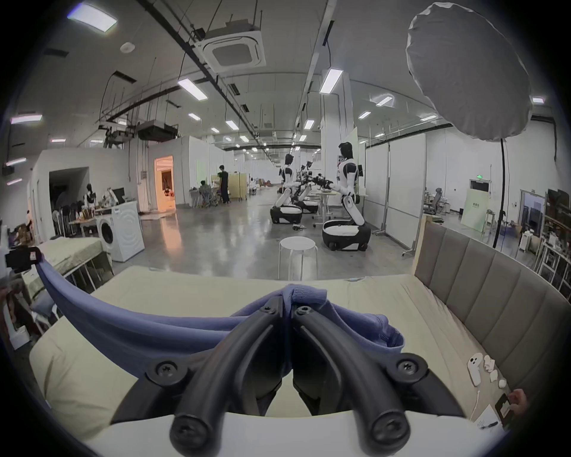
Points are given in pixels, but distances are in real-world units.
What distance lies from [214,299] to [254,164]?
7.581 m

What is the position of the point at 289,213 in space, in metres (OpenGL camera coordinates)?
(0.091, 0.332, -3.663)

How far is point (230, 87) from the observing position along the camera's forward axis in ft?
16.811

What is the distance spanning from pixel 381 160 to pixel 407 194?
108.4 cm

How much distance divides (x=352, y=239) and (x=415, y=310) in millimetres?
1721

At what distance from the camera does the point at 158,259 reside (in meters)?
2.037

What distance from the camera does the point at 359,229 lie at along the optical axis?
2.256 metres

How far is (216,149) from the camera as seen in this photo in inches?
277.89

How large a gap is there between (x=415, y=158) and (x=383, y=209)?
130.1 centimetres

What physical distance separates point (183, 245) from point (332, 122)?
18.982ft

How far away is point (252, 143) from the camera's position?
7.582m

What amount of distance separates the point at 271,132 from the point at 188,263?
7.670m

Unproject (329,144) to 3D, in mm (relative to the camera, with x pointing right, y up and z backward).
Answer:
(1513, 2915, -5275)

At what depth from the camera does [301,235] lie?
3081mm

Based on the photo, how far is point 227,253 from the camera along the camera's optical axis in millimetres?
2380

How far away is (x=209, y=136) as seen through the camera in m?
6.921

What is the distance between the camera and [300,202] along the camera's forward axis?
461.8 centimetres

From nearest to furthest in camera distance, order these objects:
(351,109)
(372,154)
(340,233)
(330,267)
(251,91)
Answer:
(330,267) → (340,233) → (372,154) → (351,109) → (251,91)

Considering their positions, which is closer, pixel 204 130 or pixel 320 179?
pixel 320 179

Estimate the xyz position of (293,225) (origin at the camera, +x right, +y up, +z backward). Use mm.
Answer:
(181, 80, -3658)

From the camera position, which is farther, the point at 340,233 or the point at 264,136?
the point at 264,136

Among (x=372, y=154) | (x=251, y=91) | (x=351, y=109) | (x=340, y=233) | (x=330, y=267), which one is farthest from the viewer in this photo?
(x=251, y=91)

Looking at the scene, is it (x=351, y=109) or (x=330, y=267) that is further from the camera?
(x=351, y=109)
